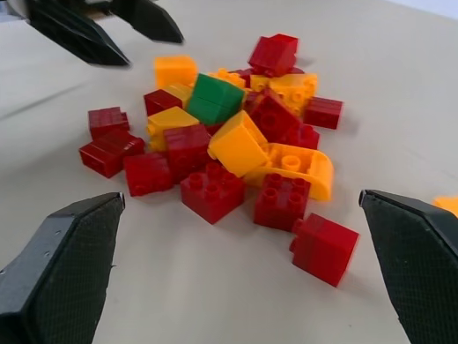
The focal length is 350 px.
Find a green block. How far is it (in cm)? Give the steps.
Position in the image: (211, 89)
Opposite edges: (195, 85), (242, 97)
Size in the image = sqrt((242 - 195)^2 + (97 - 85)^2) = 49 px
True size: about 4.1 cm
Distance = focal length * true size / size in the image = 350 * 4.1 / 49 = 29.3 cm
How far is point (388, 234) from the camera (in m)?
0.09
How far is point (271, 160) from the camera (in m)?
0.25
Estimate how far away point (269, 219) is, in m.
0.23
